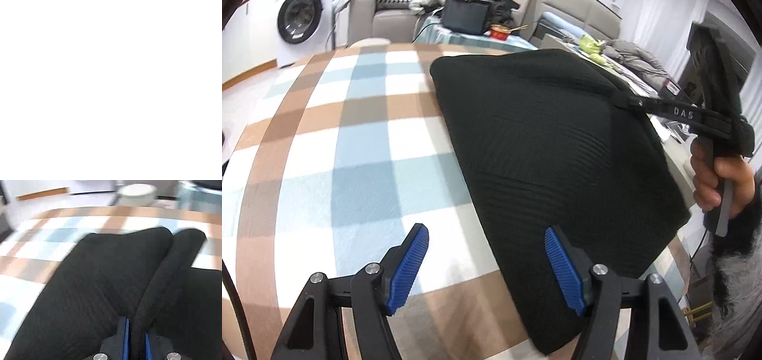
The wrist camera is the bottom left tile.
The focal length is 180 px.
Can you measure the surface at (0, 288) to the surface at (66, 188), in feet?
8.2 ft

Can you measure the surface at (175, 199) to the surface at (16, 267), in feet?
5.5 ft

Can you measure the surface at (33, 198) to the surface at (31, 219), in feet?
8.9 ft

